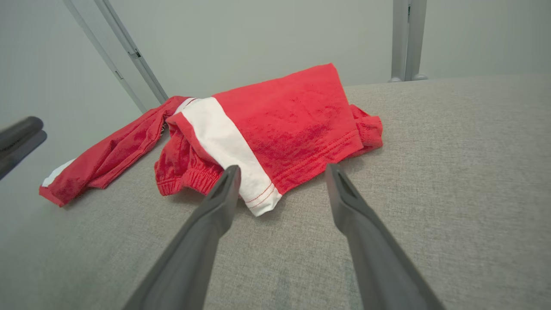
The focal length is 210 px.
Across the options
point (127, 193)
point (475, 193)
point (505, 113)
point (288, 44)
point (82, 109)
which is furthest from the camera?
point (82, 109)

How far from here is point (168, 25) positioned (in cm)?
77.3

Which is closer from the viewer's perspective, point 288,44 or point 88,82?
point 288,44

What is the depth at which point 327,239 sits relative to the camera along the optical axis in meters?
0.166

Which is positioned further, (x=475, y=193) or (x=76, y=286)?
(x=76, y=286)

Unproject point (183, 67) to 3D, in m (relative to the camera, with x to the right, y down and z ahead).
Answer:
(-0.386, -0.364, 0.881)

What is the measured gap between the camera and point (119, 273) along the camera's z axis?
208mm

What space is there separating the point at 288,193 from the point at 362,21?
1.892 feet

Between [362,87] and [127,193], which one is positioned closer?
[127,193]

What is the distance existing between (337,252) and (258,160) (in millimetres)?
100

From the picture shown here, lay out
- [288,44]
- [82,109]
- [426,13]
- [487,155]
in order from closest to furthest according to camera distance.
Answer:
1. [487,155]
2. [426,13]
3. [288,44]
4. [82,109]

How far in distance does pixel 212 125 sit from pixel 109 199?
0.230m

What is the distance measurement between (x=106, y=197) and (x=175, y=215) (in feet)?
0.538

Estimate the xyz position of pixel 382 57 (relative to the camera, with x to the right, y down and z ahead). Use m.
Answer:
(0.311, -0.281, 0.603)

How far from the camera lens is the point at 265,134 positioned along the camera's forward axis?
19.8 centimetres

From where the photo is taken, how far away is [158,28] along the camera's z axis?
79.6cm

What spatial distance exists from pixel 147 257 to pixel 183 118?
14.4cm

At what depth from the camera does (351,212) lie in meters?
0.079

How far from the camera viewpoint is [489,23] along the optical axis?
0.473m

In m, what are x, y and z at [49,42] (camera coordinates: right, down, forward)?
(-0.739, -0.365, 0.642)

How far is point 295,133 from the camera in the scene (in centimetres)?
19.8

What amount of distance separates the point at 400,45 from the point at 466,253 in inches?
24.01

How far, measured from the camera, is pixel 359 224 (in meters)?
0.074
